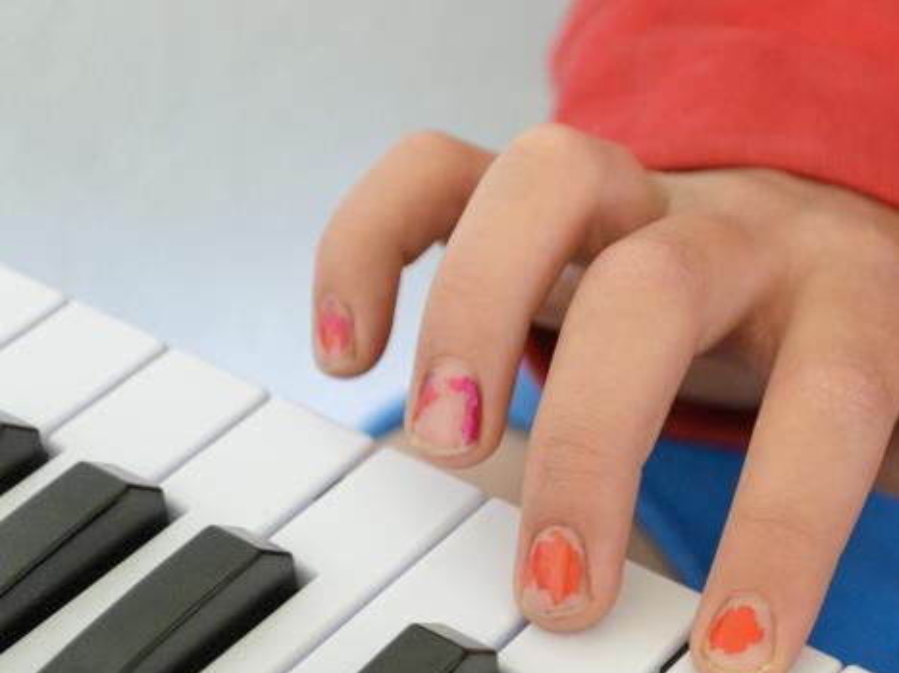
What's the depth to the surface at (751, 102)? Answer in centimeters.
47.6 cm.

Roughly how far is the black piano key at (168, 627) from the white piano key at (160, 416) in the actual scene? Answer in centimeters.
5.0 cm.

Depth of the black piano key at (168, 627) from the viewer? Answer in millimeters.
371 mm.

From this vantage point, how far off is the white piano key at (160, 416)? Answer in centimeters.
41.0 cm.

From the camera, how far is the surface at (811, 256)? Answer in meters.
0.439 m.

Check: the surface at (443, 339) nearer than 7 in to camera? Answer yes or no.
No.

